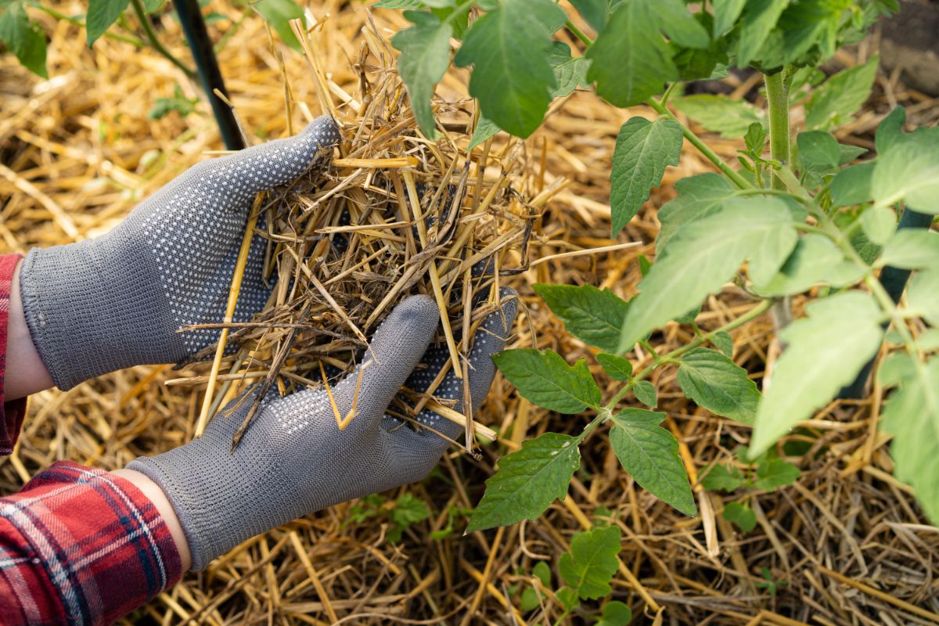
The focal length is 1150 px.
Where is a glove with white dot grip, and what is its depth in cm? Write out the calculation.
Position in the image: (314, 439)
Endpoints: (178, 516), (513, 318)
Apparent span = sqrt((513 - 178)^2 + (516 - 318)^2) = 389 px
Actual span ≈ 20.6 cm
Distance from the camera = focal length * actual span / apparent span = 1150 * 20.6 / 389 = 60.9 cm
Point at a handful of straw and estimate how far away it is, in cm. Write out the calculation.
Position in the image: (376, 242)
Endpoints: (200, 433), (474, 118)
Apparent span = sqrt((474 - 200)^2 + (433 - 118)^2) = 417 px
Actual span ≈ 22.9 cm
Distance from the camera = focal length * actual span / apparent span = 1150 * 22.9 / 417 = 63.2 cm
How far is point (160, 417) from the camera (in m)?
0.764
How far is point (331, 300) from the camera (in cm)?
61.6
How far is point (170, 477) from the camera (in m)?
0.599
